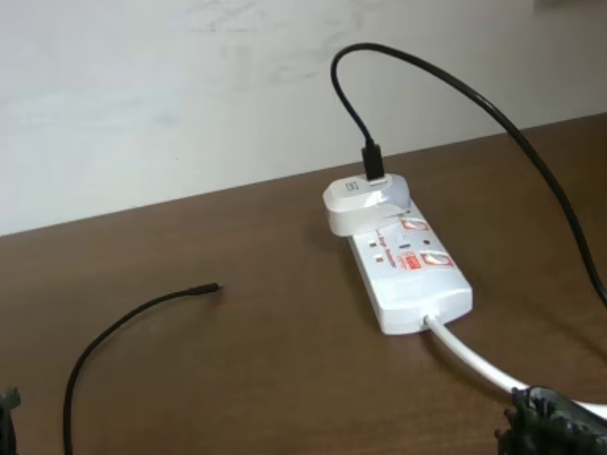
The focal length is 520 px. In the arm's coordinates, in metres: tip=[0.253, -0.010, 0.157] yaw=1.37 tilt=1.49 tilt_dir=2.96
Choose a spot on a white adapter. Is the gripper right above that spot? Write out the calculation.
White adapter: at (416, 285)
Going straight down, the gripper lands: below the image
Gap right in the image ≈ 0.075 m
Gap up in the image ≈ 0.222 m
Image right, in the arm's axes = (cos(yaw), sin(yaw)) = (cos(1.37), sin(1.37)) = (0.199, 0.980)
Image up, in the arm's axes = (-sin(yaw), cos(yaw)) = (-0.980, 0.199)
Move = gap right × image right + gap up × image up = 0.075 × (0.199, 0.980) + 0.222 × (-0.980, 0.199) = (-0.203, 0.118) m
Goal = tip + move = (0.253, -0.010) + (-0.203, 0.118) = (0.050, 0.108) m
Length of the move = √((-0.203)² + 0.118²) = 0.235 m
Lined up (within 0.02 m)? 0.235 ≥ 0.02, so no
